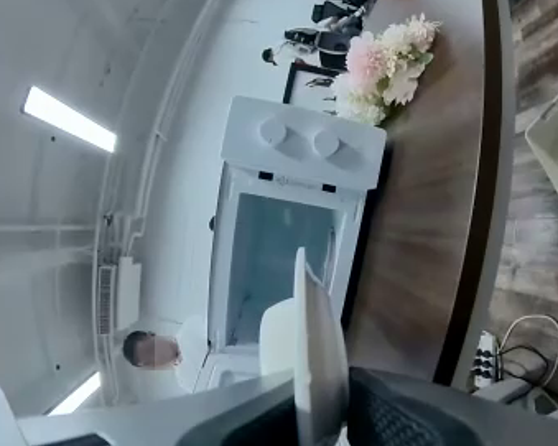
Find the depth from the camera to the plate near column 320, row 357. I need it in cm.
About 6.8 centimeters.
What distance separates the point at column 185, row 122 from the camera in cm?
About 373.2 centimeters.
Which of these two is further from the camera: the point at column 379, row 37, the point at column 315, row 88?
The point at column 315, row 88.
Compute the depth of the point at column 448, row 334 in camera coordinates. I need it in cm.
About 16.9 centimeters.
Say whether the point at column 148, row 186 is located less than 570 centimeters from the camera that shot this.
Yes.
